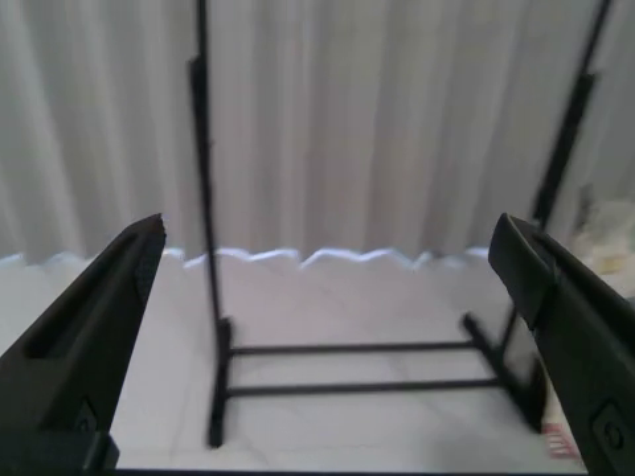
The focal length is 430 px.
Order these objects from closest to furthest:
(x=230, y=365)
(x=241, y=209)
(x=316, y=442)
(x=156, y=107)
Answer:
1. (x=316, y=442)
2. (x=230, y=365)
3. (x=156, y=107)
4. (x=241, y=209)

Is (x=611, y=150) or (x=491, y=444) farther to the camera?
(x=611, y=150)

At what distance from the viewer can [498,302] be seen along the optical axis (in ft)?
4.712

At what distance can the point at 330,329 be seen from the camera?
1266 mm

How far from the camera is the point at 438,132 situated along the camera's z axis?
56.16 inches

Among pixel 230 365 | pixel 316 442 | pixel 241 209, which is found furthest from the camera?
pixel 241 209

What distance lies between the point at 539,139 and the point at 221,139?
41.93 inches

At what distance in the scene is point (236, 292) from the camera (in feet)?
4.594

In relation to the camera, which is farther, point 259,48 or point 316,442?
point 259,48

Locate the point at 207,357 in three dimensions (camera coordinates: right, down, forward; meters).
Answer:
(-0.294, 0.320, 1.125)

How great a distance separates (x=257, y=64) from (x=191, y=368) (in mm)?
905

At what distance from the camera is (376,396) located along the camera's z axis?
41.23 inches

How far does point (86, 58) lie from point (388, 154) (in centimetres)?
99.0

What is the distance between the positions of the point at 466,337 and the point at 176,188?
1.033 meters

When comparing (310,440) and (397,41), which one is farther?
(397,41)

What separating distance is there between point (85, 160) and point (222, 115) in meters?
0.482

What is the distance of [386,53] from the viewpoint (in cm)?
132.5

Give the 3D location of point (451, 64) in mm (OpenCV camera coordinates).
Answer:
(413, -537, 1345)

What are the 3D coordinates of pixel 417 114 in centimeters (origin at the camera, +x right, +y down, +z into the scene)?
(32.3, -40.2, 141.3)

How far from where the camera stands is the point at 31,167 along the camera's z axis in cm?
133.8

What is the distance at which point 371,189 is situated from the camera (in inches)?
60.02

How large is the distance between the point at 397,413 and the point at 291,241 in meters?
0.765

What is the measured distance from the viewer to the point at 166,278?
1.434 metres
